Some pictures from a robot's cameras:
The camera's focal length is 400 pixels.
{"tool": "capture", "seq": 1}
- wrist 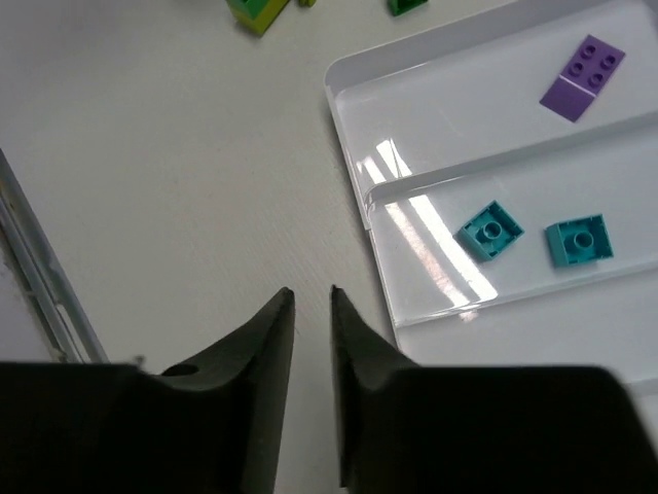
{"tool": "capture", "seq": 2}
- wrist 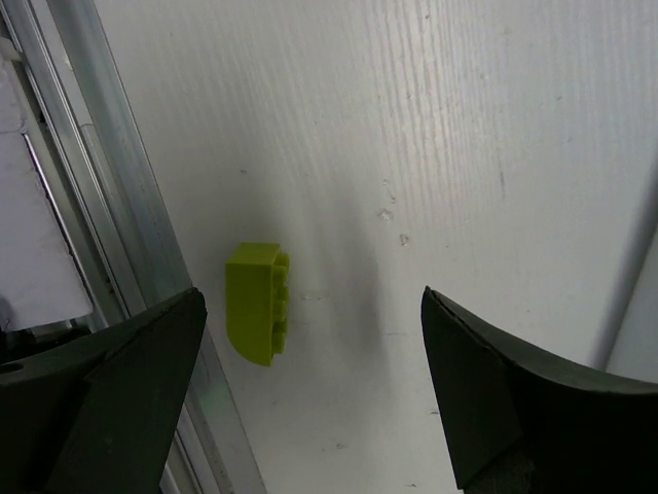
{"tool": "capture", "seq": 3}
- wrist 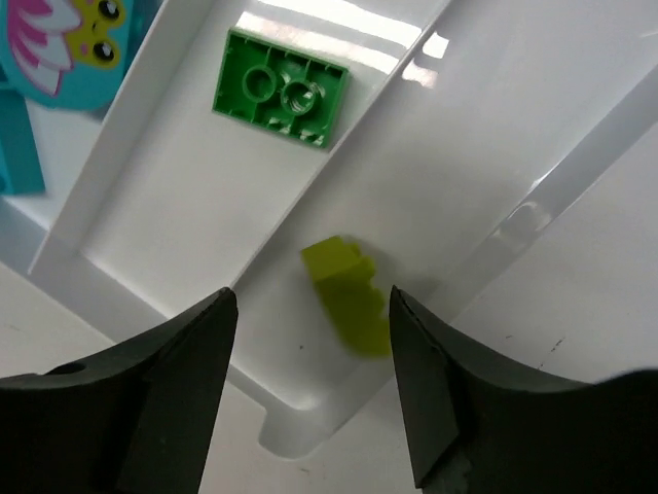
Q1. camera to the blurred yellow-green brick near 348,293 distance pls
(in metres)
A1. 0.180 m

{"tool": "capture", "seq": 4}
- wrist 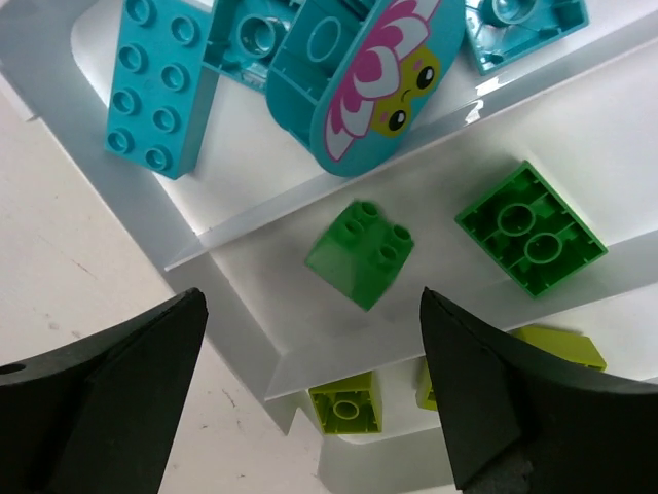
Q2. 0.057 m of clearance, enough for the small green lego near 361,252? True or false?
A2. true

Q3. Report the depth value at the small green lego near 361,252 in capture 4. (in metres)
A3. 0.148 m

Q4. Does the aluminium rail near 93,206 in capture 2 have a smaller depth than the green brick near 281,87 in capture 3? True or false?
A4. false

